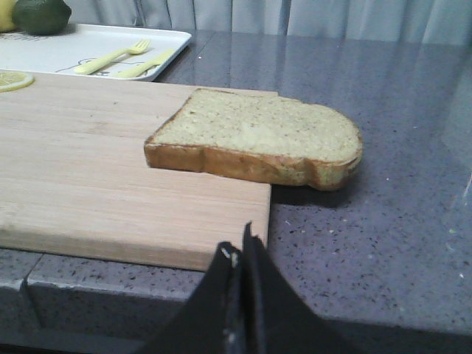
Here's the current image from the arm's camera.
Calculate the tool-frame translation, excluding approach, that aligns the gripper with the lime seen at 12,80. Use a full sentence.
Move the gripper 22.8 cm to the left and 2.4 cm up.

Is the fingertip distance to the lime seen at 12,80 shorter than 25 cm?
No.

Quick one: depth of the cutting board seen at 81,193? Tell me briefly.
The depth is 21.9 cm.

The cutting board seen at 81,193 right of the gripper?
No.

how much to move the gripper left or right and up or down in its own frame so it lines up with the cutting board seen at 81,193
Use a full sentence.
Move the gripper 9.5 cm to the left and 2.0 cm down.

